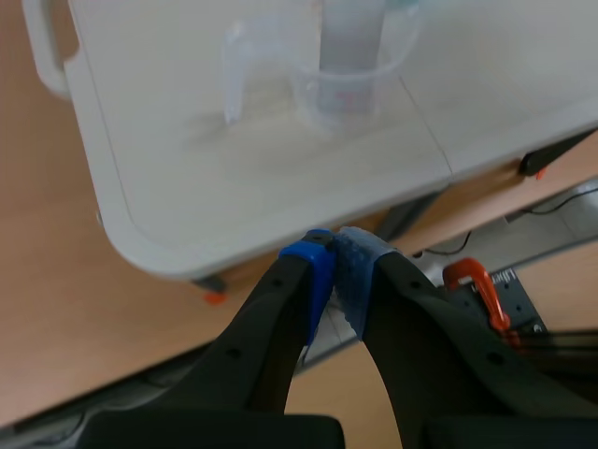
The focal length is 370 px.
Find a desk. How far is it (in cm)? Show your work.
Position in the image: (188, 187)
Edge pixels: (83, 139), (560, 139)
Size in pixels = 560 - 83 = 477 px
Physical size: about 41.9 cm
Distance from the camera = focal length * physical size / size in pixels = 370 * 41.9 / 477 = 32.5 cm
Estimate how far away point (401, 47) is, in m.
0.341
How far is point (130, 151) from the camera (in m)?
0.305
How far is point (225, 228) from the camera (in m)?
0.289
